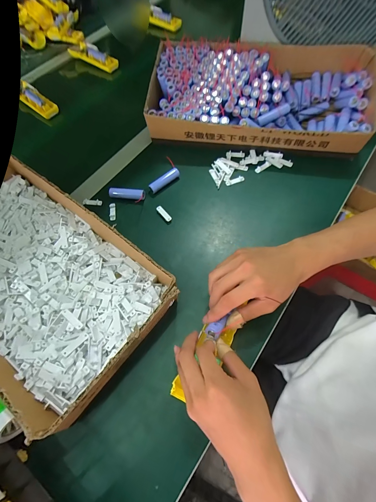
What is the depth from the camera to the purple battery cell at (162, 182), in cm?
47.0
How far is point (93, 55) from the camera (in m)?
0.676
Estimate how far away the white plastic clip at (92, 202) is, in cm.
46.5
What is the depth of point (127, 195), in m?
0.455
